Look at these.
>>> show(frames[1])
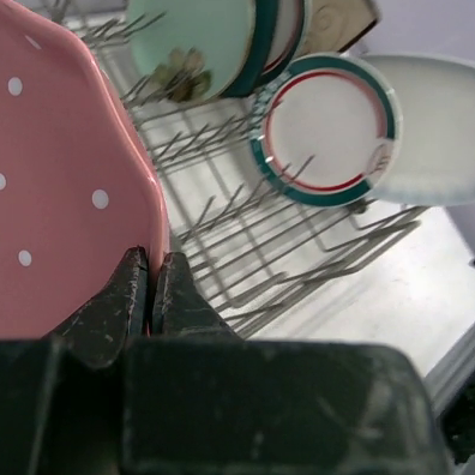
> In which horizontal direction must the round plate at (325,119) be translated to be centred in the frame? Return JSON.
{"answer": "left"}
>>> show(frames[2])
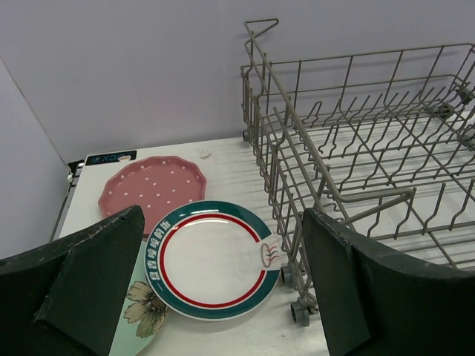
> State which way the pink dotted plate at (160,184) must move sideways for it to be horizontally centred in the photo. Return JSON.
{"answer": "right"}
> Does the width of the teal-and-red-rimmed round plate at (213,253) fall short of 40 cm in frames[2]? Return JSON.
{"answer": true}
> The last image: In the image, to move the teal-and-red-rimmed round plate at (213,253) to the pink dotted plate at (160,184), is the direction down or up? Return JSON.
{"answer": "up"}
